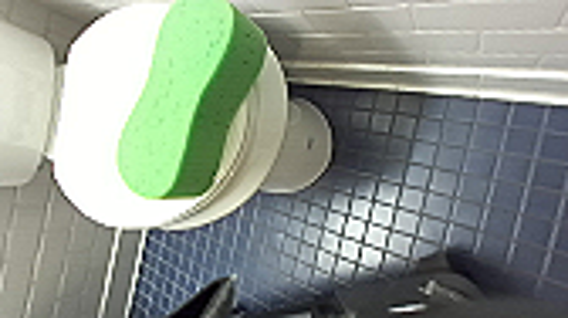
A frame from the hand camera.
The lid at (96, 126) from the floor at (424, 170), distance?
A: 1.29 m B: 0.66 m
B
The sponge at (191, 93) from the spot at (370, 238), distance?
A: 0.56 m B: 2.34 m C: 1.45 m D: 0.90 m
A
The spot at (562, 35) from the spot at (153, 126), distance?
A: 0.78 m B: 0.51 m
B
